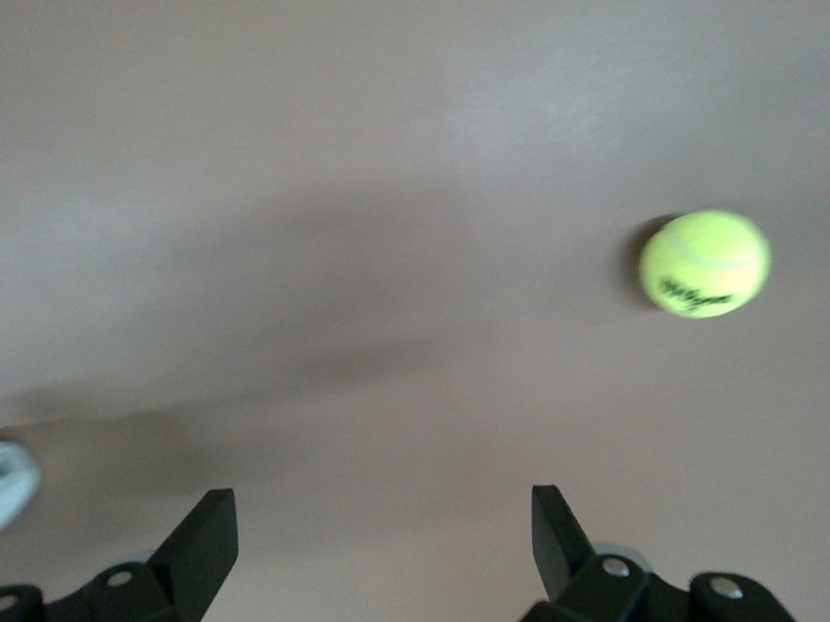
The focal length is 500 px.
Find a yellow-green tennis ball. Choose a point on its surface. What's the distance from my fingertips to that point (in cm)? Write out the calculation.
Where the fingertips would meet: at (384, 495), depth ≈ 16.4 cm
Yellow-green tennis ball: at (704, 264), depth ≈ 29.8 cm
Ahead = object depth − fingertip depth = 29.8 − 16.4 = 13.4 cm
Right of the fingertips ≈ 18.3 cm
Down from the fingertips ≈ -8.9 cm
Total distance = √(ahead² + right² + down²) = √(13.4² + 18.3² + (-8.9)²) = 24.4 cm
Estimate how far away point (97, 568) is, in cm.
44.1
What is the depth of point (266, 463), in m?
0.410
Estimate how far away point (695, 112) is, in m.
0.330
